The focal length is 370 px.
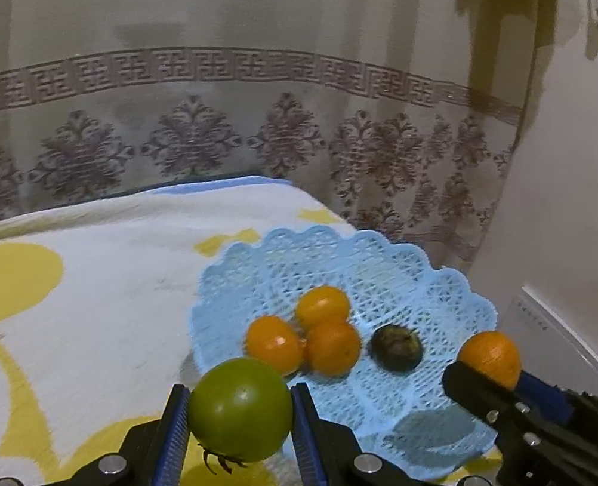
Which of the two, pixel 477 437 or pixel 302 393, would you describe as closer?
pixel 302 393

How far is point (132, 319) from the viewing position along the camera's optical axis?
256 millimetres

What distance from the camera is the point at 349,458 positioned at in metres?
0.07

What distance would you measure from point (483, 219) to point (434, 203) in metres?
0.15

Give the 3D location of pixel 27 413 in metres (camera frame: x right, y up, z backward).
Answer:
(-0.175, -0.106, -0.170)

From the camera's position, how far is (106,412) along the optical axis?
188mm

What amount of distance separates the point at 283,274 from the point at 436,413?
0.16 metres

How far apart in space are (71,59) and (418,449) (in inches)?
19.73

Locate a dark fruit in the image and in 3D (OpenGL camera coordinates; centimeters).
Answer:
(396, 347), at (7.1, -7.1, -24.6)

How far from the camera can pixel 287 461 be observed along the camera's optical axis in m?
0.18

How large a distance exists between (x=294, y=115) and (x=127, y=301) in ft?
1.35

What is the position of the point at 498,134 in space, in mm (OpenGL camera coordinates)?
(505, 286, -800)

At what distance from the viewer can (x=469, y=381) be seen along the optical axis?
0.15 m

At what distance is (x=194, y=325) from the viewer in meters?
0.19

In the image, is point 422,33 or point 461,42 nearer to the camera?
point 422,33

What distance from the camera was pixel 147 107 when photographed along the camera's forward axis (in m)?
0.44

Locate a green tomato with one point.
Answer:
[241, 409]

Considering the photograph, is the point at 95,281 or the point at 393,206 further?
the point at 393,206

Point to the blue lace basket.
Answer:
(453, 289)

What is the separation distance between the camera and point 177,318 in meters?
0.26
